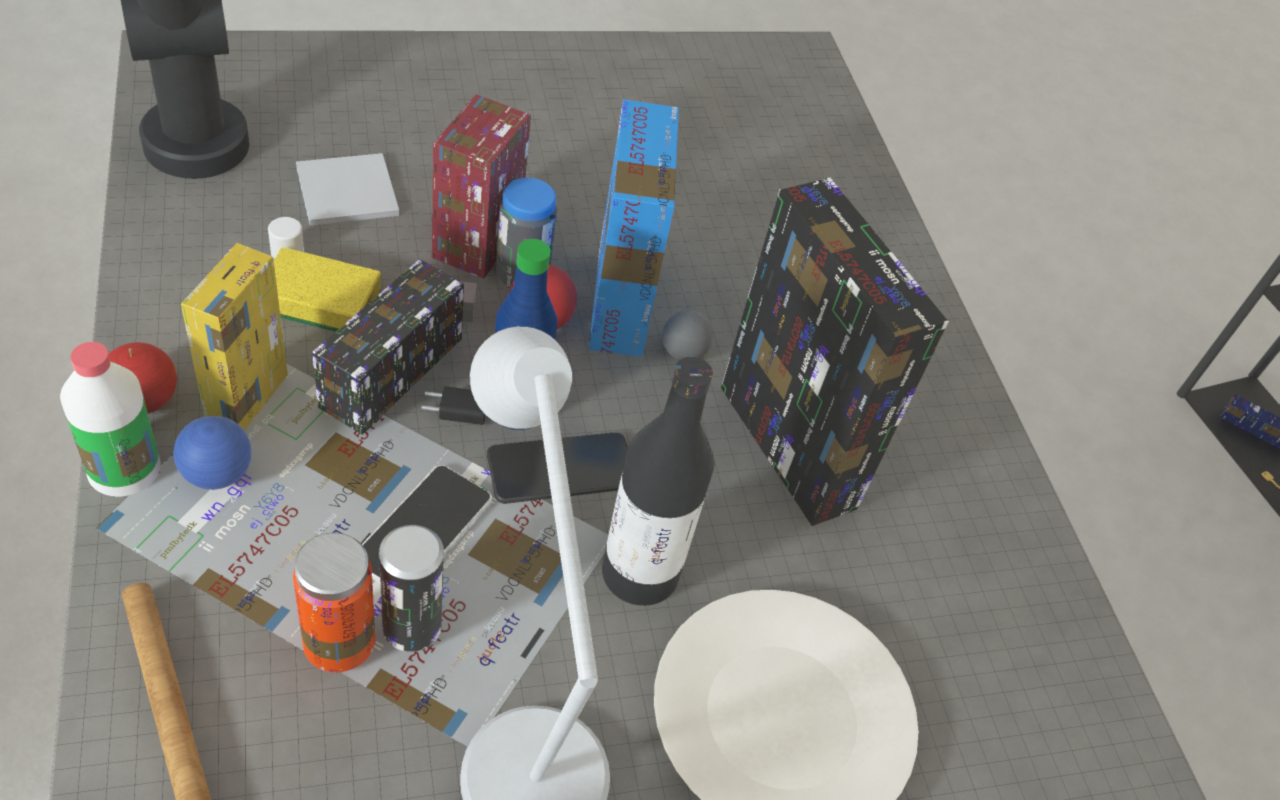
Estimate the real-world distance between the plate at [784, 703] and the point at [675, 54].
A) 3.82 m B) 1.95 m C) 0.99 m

C

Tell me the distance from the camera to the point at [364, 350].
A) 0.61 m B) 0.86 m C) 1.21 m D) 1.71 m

C

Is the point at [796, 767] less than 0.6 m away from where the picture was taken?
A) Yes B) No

B

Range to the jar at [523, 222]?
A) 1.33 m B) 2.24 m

A

